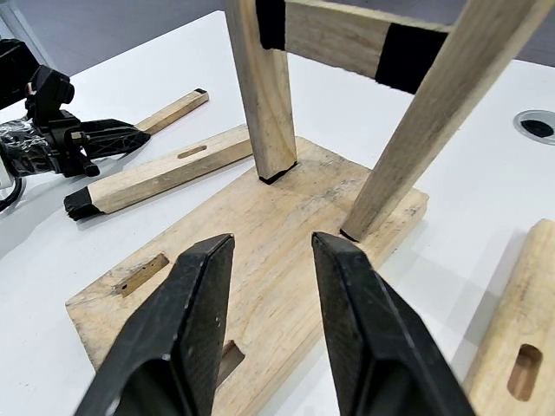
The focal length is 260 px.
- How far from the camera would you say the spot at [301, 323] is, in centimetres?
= 15.3
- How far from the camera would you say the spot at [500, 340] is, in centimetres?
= 13.9
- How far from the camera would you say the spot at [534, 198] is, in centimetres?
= 20.8
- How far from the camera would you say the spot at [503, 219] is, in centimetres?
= 20.1
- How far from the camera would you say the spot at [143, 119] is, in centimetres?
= 37.5
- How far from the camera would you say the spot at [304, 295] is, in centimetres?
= 16.3
